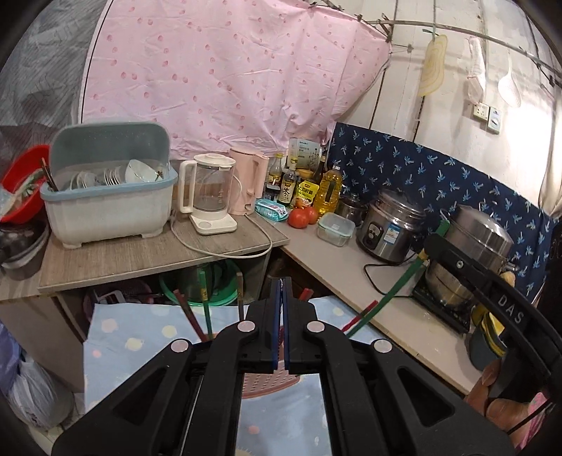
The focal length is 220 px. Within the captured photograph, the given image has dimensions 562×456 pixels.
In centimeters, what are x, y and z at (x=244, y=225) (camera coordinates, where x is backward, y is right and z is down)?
(-76.6, -13.1, -1.0)

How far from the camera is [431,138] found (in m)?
0.863

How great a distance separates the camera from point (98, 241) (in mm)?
447

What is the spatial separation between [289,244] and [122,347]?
2.054 feet

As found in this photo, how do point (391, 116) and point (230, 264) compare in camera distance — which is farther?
point (391, 116)

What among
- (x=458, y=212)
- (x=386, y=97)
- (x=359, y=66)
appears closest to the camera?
(x=458, y=212)

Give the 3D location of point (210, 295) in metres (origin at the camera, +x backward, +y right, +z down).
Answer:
(-0.812, -0.287, 0.275)

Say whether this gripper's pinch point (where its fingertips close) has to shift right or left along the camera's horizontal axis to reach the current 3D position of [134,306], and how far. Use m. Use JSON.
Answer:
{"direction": "left", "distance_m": 0.347}

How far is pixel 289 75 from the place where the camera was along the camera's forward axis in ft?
2.761

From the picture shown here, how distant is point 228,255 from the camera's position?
59.7 cm

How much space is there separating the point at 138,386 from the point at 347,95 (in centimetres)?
133.8

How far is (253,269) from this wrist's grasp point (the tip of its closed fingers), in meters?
0.762

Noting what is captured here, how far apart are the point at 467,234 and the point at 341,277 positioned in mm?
440

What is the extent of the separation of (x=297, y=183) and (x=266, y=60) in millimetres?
618

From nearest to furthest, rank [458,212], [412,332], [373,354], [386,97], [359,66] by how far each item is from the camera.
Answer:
[373,354] → [412,332] → [458,212] → [359,66] → [386,97]

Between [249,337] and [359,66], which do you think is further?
[359,66]

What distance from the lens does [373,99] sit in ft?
3.460

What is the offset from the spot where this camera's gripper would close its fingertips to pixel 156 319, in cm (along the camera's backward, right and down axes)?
(-26.2, -27.9, 17.0)

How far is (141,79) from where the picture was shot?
465mm

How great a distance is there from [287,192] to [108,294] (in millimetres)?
912

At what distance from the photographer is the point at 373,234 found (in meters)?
0.805

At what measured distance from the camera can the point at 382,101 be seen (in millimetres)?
1018

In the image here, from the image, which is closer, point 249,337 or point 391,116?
point 249,337

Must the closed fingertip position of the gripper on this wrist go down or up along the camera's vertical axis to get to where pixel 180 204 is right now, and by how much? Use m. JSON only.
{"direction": "up", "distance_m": 0.109}

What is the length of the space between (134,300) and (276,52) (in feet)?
3.847

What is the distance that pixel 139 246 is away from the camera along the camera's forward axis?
0.500 metres

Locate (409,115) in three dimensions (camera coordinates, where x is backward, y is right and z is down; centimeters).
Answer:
(-92.5, 70.3, -62.1)
